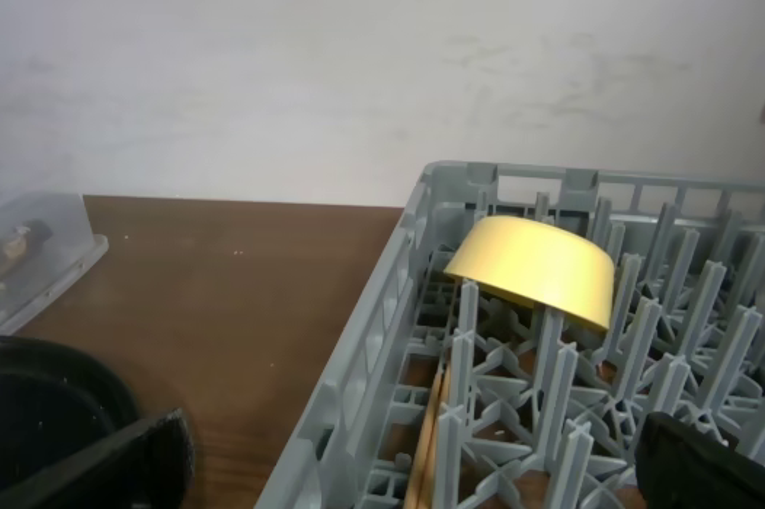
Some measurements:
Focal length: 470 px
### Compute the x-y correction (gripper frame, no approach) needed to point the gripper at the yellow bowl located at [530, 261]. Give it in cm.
7.0 centimeters right / 4.7 centimeters down

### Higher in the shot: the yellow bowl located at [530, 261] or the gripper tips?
the yellow bowl located at [530, 261]

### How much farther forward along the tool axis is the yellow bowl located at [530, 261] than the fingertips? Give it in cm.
18.6 centimeters

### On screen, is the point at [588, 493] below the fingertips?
yes

